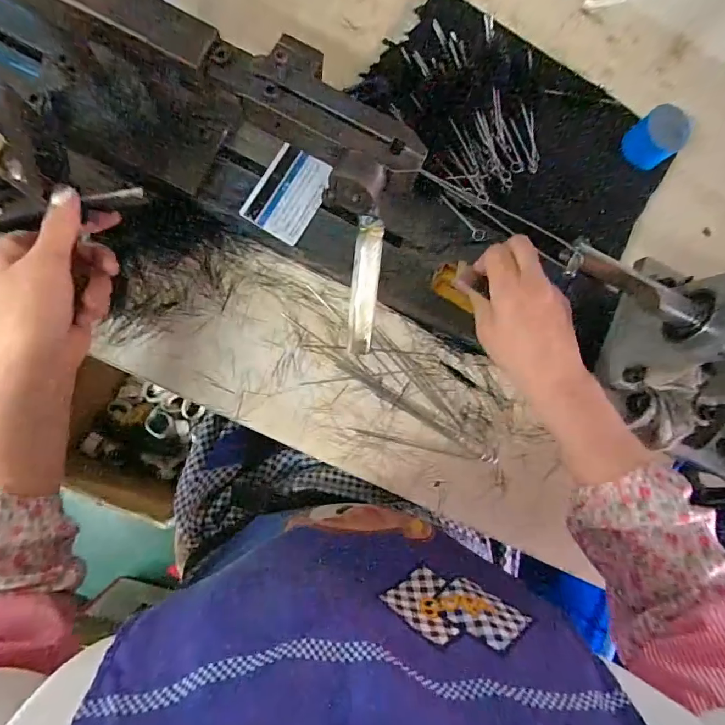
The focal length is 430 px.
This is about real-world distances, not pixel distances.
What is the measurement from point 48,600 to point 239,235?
315 mm

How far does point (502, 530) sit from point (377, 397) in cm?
18.7

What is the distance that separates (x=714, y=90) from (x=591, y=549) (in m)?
0.55

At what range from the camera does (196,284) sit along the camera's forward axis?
1.330ft

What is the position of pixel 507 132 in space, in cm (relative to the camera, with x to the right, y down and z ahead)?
(14.4, -22.9, 43.3)

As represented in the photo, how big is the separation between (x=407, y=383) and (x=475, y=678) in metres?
0.26

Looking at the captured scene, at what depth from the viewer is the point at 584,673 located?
208 mm

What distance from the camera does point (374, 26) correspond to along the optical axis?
0.45m

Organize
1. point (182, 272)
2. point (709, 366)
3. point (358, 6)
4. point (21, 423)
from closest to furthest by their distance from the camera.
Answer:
point (21, 423), point (709, 366), point (182, 272), point (358, 6)

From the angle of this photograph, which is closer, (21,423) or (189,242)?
(21,423)

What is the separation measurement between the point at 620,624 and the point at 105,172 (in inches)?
21.74

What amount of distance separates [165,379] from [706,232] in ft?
1.97

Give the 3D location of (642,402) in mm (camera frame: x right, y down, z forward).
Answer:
(232, 33, 360)

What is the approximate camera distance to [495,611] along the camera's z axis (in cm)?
24.4

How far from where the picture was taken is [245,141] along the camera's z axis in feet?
1.22

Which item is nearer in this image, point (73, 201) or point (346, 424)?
point (73, 201)

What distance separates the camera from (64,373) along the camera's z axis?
0.982ft

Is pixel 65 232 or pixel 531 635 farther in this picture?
pixel 65 232

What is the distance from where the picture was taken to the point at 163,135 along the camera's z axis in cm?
36.9

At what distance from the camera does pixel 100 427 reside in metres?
0.90

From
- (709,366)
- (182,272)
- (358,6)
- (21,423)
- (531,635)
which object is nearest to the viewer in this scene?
(531,635)

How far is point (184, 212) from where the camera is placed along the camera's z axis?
395mm

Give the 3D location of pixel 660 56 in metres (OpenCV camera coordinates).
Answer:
(0.339, -0.348, 0.495)
